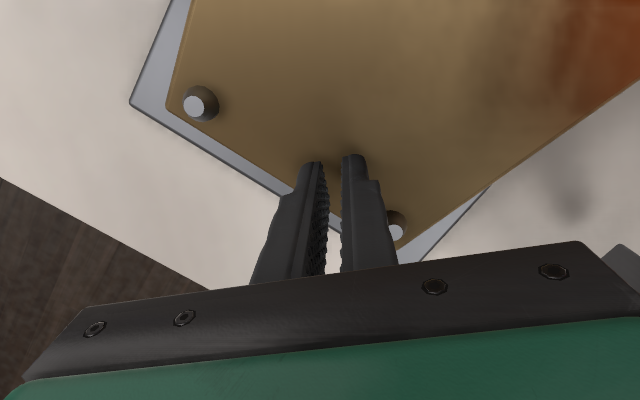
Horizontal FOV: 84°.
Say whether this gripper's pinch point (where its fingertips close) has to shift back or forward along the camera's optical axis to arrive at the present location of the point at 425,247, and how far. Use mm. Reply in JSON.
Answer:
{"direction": "forward", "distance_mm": 39}

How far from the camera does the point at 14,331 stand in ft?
5.120

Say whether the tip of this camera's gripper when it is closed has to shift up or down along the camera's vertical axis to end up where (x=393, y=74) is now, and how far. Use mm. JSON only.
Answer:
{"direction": "up", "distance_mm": 41}

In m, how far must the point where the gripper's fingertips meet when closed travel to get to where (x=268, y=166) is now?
0.041

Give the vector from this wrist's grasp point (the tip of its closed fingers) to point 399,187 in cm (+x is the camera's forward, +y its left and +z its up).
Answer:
(0.1, -3.3, -0.4)

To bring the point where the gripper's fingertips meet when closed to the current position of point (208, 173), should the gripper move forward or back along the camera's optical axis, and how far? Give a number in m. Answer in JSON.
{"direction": "forward", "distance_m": 0.035}

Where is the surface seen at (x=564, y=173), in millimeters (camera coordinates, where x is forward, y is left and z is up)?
(209, -143, 15)

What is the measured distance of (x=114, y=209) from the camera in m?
0.233

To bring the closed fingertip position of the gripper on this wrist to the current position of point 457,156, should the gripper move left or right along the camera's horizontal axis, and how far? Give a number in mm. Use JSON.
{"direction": "right", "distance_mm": 55}

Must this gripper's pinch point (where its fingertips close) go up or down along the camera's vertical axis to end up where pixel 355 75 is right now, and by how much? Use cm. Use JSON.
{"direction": "up", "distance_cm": 4.3}

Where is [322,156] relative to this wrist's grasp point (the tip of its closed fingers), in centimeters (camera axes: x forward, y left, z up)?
(0.1, 0.7, 1.2)

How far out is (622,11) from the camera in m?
0.115

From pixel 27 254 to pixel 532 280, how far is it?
1794mm

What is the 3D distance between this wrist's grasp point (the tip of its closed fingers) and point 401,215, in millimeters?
43

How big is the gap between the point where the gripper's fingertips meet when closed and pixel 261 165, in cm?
4.5

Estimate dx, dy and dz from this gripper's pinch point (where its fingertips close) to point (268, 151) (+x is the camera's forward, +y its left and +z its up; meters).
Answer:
(0.008, 0.036, 0.016)

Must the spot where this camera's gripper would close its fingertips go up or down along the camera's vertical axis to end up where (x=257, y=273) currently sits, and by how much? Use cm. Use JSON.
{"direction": "down", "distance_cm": 3.1}

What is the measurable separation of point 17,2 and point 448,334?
0.255 metres

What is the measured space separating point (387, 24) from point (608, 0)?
0.070 m

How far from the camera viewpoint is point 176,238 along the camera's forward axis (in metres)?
0.239
